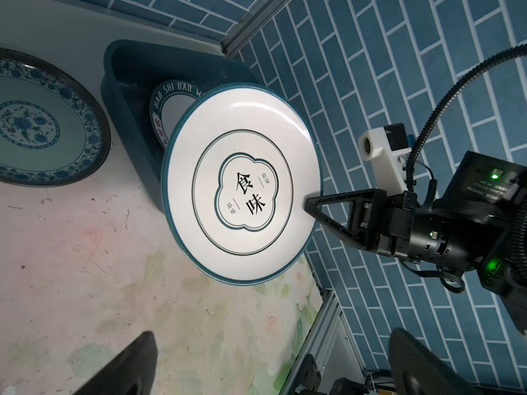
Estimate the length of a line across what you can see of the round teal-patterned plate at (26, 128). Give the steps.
Actual size ≈ 14.6 cm
Edges: (26, 54), (26, 185)
Size in pixels = 185 − 54 = 131 px
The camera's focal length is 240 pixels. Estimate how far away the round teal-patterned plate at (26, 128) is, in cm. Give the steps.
Depth = focal length × actual size / size in pixels = 240 × 14.6 / 131 = 26.7 cm
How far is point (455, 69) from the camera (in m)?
0.44
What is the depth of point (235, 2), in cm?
52.3
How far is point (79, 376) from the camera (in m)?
0.26
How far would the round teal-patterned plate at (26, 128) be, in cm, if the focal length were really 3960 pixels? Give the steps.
Depth = focal length × actual size / size in pixels = 3960 × 14.6 / 131 = 441.3 cm
